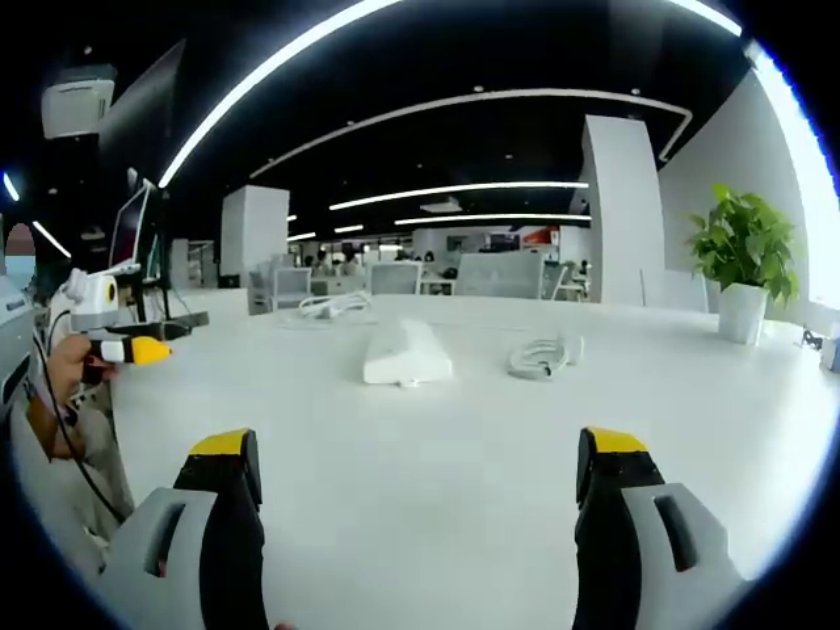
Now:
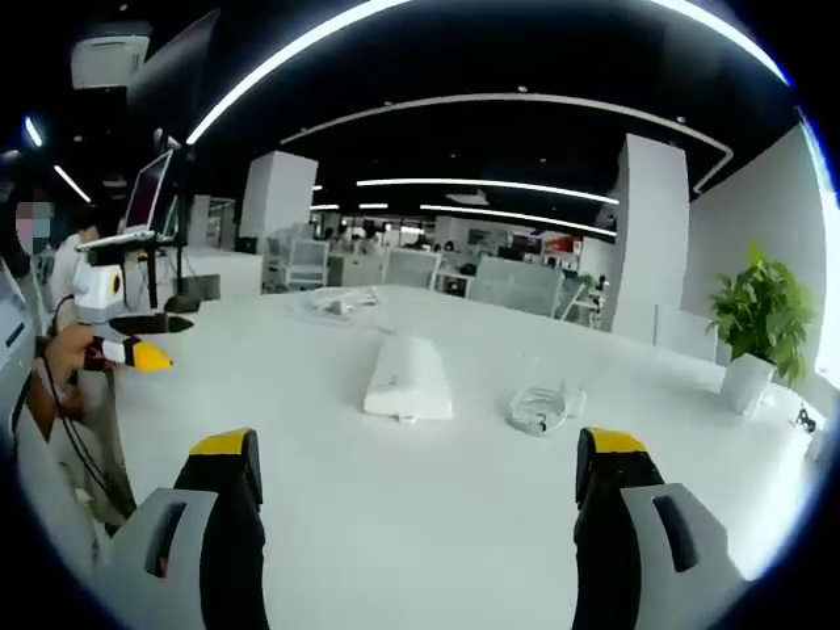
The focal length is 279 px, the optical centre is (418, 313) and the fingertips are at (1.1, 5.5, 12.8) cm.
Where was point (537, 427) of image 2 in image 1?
[541, 372]
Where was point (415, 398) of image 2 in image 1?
[415, 361]
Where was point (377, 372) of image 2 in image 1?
[372, 347]
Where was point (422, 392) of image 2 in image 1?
[421, 353]
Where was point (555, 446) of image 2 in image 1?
[561, 389]
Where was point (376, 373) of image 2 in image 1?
[371, 348]
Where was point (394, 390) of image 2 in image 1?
[392, 356]
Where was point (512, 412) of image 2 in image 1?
[513, 365]
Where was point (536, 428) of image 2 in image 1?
[540, 374]
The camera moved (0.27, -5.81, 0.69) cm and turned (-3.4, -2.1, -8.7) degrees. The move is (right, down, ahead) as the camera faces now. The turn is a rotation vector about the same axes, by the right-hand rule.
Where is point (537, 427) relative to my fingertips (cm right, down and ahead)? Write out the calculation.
Same point in image 1: (541, 372)
Lens distortion: too large to triangulate
Depth by eye ≈ 27.8 cm
Right of the camera ≈ 13.5 cm
Down from the camera ≈ 12.9 cm
From the fingertips = (right, down, depth) − fingertips = (13.5, 12.9, 27.8) − (1.1, 5.5, 12.8) = (12.4, 7.4, 15.0) cm
Between the fingers? no
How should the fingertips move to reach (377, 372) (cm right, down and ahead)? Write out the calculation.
Same point in image 1: (372, 347)
Lens distortion: small
Without the rotation = (372, 347) rotated by (3.4, 2.1, 8.7) degrees = (379, 324)
Shift in y = 324 − 372 = -48 px
Pixels from centre = 324 − 313 = 11 px
Depth = (focal length × move down − pixels from centre × move ahead) / shift = (279 × (-5.81) − 11 × 0.69) / (-48) = (-1620.99 − 7.59) / (-48) = -1628.58 / (-48) = 33.9 cm
Right of the camera ≈ -5.2 cm
Down from the camera ≈ 7.3 cm
From the fingertips = (right, down, depth) − fingertips = (-5.2, 7.3, 33.9) − (1.1, 5.5, 12.8) = (-6.3, 1.8, 21.1) cm
Between the fingers? no
